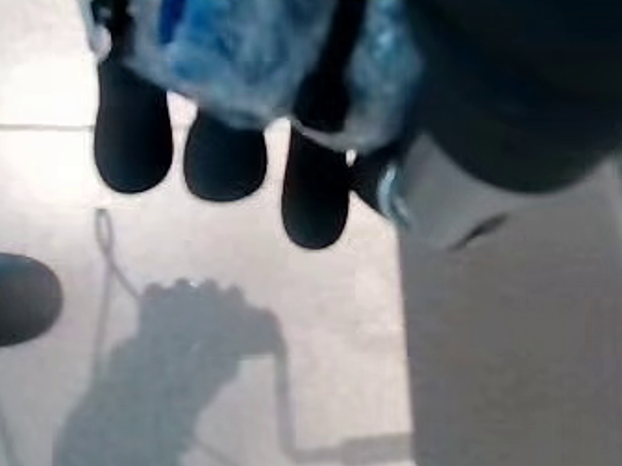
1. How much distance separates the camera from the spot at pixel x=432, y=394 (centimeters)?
Approximately 53.2 cm.
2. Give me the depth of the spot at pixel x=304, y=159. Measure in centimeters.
Approximately 13.1 cm.
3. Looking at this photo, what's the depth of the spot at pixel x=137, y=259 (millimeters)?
Approximately 461 mm.
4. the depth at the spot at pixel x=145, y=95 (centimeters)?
Approximately 12.0 cm.
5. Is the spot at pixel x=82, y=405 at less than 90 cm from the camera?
Yes.
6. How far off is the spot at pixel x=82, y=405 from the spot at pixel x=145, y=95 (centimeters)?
Approximately 37.9 cm.
